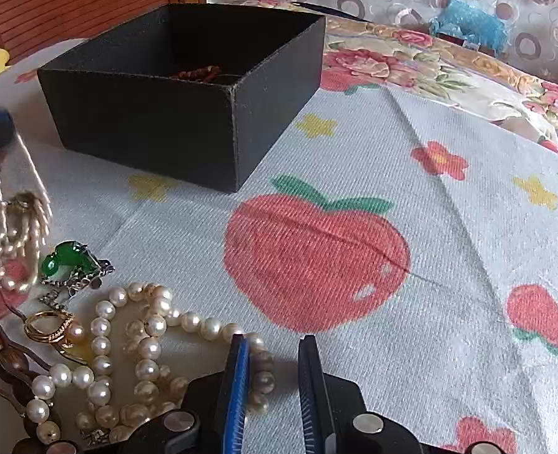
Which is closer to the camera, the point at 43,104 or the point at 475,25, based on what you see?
the point at 43,104

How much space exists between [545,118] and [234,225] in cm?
108.9

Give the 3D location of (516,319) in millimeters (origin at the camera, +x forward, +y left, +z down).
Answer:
(137, -100, 37)

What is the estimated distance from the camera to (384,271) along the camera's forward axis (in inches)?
6.03

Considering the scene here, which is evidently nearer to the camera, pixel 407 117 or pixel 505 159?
pixel 505 159

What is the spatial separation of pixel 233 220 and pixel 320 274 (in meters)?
0.047

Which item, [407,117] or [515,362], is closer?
[515,362]

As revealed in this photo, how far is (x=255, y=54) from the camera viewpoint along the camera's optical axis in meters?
0.247

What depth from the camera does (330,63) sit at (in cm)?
96.8

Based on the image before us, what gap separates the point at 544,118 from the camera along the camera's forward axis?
2.852 feet

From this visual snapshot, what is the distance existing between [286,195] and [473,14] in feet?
6.337

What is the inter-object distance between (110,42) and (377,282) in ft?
0.714

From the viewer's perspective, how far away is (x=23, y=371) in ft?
0.344

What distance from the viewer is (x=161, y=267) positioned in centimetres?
15.2

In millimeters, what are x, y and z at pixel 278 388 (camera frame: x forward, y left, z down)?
(119, 0, 53)

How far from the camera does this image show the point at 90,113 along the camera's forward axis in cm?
17.9

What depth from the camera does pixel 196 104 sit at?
0.152m
